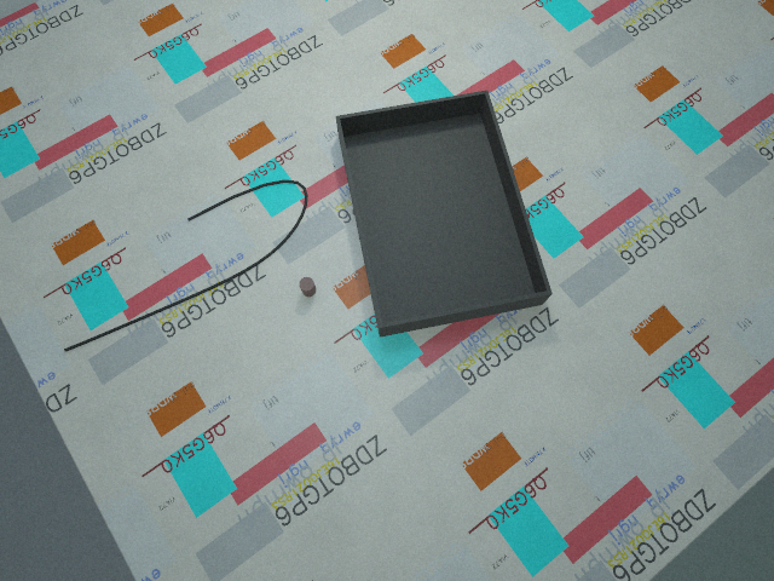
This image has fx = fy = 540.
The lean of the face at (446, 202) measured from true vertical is 90 degrees.
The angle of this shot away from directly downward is 19 degrees.
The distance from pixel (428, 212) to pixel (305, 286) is 19.7cm.
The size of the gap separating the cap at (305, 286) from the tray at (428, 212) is 6.8cm.
